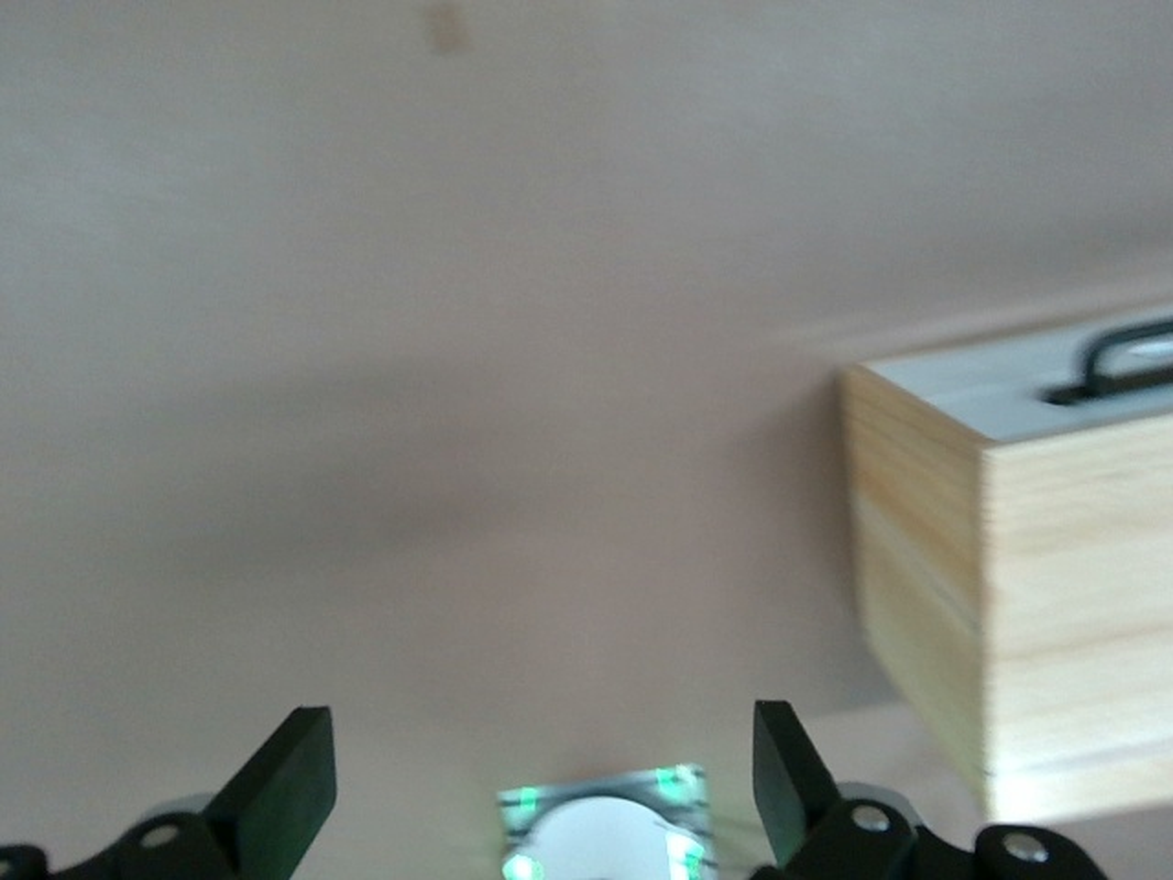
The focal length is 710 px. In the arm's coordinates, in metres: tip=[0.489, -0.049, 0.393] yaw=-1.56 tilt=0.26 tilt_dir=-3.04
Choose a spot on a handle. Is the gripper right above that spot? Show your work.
Handle: pixel (1096, 385)
Going straight down, the gripper lands at: (564, 350)
Error right in the image ≈ 0.294 m
Error up in the image ≈ 0.008 m, ignoring height (the point only appears below the landing spot because of the viewpoint)
Image right, in the arm's axes = (cos(yaw), sin(yaw)) = (cos(-1.56), sin(-1.56)) = (0.011, -1.000)
Image up, in the arm's axes = (-sin(yaw), cos(yaw)) = (1.000, 0.011)
Move = error right × image right + error up × image up = 0.294 × (0.011, -1.000) + 0.008 × (1.000, 0.011) = (0.011, -0.294) m
New position = tip + move = (0.489, -0.049) + (0.011, -0.294) = (0.500, -0.343) m
Distance to move = √(0.011² + (-0.294)²) = 0.294 m
Lined up (within 0.02 m)? 0.294 ≥ 0.02, so no
